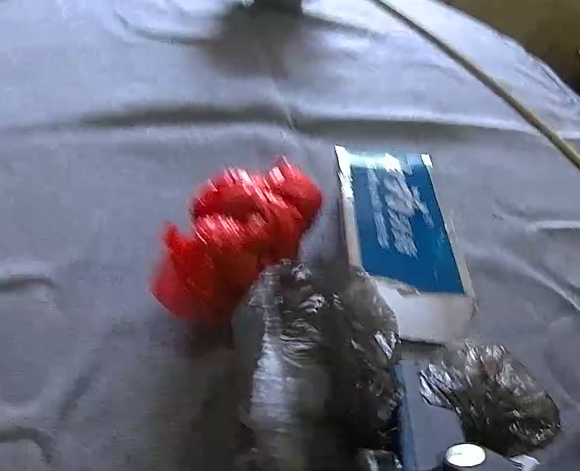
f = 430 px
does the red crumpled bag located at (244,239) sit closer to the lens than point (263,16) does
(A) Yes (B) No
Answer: A
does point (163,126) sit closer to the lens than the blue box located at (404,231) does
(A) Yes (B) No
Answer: B
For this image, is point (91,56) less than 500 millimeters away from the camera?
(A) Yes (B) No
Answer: A
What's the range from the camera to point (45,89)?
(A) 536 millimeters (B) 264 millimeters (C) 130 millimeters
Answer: B
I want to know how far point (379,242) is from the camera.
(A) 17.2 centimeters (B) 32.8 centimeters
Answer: A
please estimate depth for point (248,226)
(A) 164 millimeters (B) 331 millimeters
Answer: A
